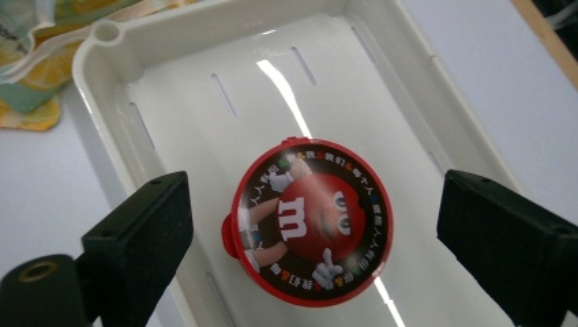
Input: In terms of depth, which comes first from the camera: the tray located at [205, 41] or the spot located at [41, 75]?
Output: The spot located at [41, 75]
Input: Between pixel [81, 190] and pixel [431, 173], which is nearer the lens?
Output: Pixel [81, 190]
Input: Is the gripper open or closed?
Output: It is open.
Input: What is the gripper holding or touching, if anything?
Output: The gripper does not appear to be holding or touching anything.
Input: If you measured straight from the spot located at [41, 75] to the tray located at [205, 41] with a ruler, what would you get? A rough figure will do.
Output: 4 inches
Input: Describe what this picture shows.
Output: A round red M&M's container with a cartoon character on its lid sits in a white plastic tray, with two black gripper fingers on either side and lemon-patterned material in the top left corner.
